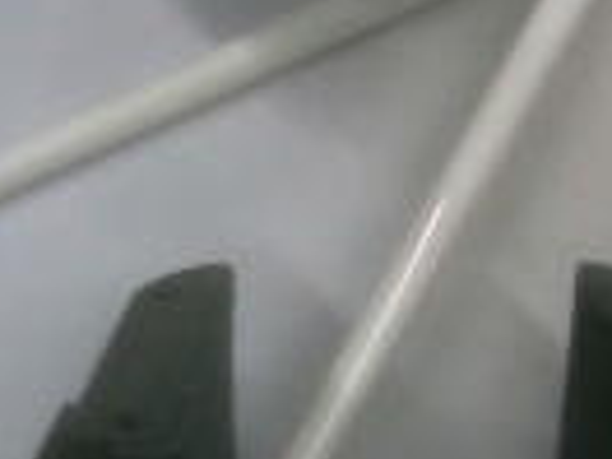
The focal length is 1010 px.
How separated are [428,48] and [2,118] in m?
0.05

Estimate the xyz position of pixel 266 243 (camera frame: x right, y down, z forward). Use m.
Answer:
(-0.005, 0.002, 0.119)

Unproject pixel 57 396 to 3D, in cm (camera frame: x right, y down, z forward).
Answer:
(-2.8, 1.9, 11.3)

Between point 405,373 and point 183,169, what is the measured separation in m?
0.04

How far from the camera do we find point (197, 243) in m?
0.12

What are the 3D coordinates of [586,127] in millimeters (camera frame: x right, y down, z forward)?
(34, -12, 123)

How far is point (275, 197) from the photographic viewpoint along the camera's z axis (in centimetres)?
12.1

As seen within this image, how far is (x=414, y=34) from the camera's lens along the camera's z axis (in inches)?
5.02

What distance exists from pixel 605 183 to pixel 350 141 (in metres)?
0.03

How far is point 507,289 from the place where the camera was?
11.6cm

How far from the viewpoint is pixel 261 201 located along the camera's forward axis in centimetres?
12.1

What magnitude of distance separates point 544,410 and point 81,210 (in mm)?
59

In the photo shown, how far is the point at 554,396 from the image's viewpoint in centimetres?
11.1

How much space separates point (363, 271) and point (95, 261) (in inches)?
1.24

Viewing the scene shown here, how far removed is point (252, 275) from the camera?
0.12 m

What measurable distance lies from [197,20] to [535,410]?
0.06 metres

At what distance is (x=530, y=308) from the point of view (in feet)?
0.38

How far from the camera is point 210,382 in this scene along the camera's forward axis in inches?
3.14
